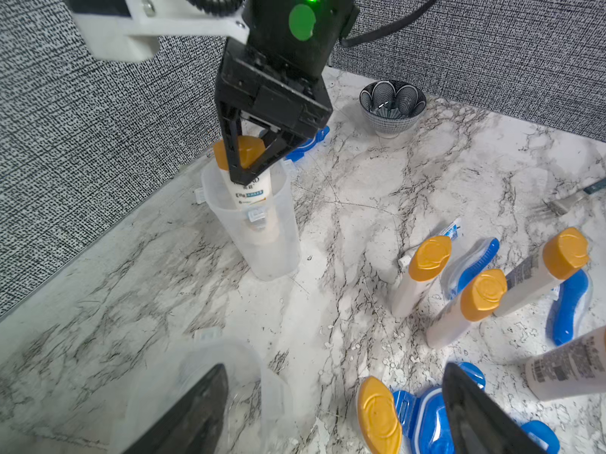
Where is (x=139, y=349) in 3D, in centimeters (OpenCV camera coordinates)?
(-17.4, 12.4, 29.1)

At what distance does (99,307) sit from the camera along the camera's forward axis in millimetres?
323

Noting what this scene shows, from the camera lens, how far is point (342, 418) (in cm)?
23.5

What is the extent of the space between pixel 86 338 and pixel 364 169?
1.345 feet

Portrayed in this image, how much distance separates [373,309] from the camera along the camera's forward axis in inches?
11.28

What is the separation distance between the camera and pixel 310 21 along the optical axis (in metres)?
0.138

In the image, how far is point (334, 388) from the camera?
0.249 meters

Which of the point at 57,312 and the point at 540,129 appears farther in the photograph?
the point at 540,129

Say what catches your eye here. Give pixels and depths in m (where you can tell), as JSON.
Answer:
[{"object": "small white plastic bottle", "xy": [252, 196], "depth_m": 0.226}, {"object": "tall clear plastic tub", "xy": [272, 263]}]

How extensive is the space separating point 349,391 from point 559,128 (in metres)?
0.652

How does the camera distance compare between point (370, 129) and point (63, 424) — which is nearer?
point (63, 424)

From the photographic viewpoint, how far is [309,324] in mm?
286

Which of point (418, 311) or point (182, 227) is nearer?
point (418, 311)

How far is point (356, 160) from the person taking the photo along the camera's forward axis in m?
0.425

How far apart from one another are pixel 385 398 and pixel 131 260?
34.7 centimetres

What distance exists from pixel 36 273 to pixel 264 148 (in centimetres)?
35.9

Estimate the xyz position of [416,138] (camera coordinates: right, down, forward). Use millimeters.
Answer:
(208, -151, 444)

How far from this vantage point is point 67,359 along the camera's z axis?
0.964 feet
